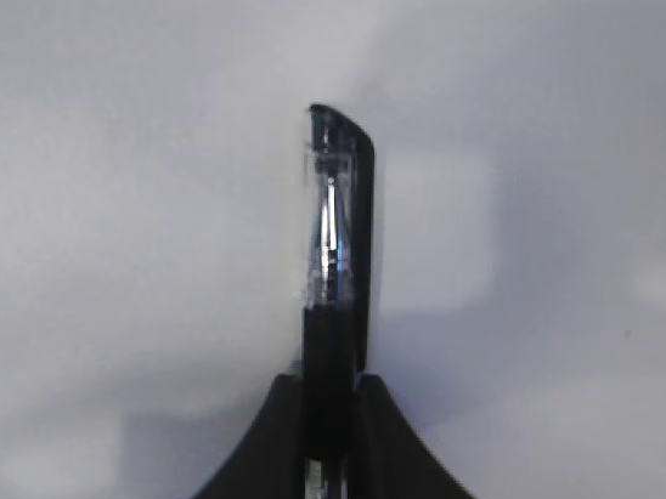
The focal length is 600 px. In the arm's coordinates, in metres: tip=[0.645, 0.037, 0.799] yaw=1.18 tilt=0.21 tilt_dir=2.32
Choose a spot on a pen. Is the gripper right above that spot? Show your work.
Pen: at (334, 305)
Spot straight below the gripper: (324, 393)
Offset right in the picture ≈ 0.001 m
Offset up in the picture ≈ 0.021 m
Picture right, in the arm's axes = (cos(yaw), sin(yaw)) = (cos(1.18), sin(1.18)) = (0.381, 0.925)
Picture up, in the arm's axes = (-sin(yaw), cos(yaw)) = (-0.925, 0.381)
Move = offset right × picture right + offset up × picture up = 0.001 × (0.381, 0.925) + 0.021 × (-0.925, 0.381) = (-0.019, 0.009) m
Target = tip + move = (0.645, 0.037) + (-0.019, 0.009) = (0.626, 0.046) m
Distance to move = √((-0.019)² + 0.009²) = 0.021 m
Lined up (within 0.02 m)? 0.021 ≥ 0.02, so no
